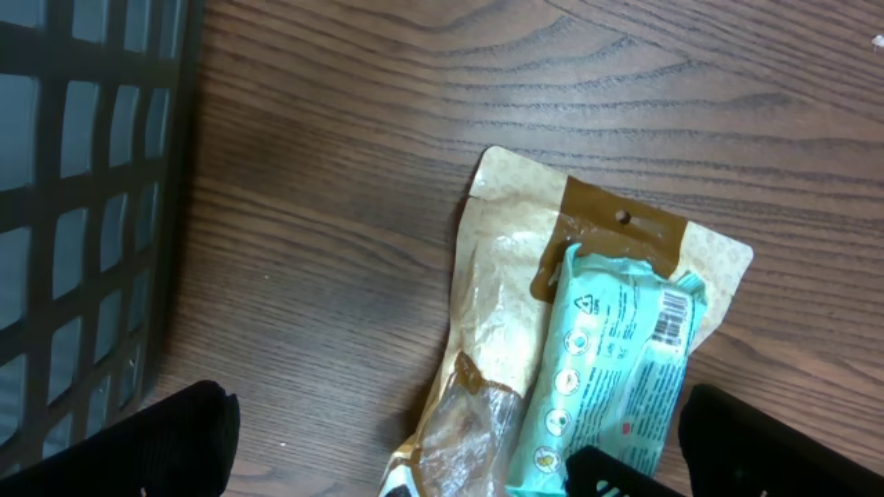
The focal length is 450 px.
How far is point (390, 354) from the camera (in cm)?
25.0
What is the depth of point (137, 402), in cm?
22.2
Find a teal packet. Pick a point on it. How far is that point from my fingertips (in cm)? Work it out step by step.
Where the fingertips would meet: pixel (439, 408), depth ≈ 9.5 cm
Teal packet: pixel (627, 315), depth ≈ 20.1 cm
Ahead = object depth − fingertip depth = 20.1 − 9.5 = 10.6 cm
Right of the fingertips ≈ 8.3 cm
Down from the fingertips ≈ -0.4 cm
Total distance = √(ahead² + right² + down²) = √(10.6² + 8.3² + (-0.4)²) = 13.5 cm
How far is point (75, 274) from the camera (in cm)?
13.7
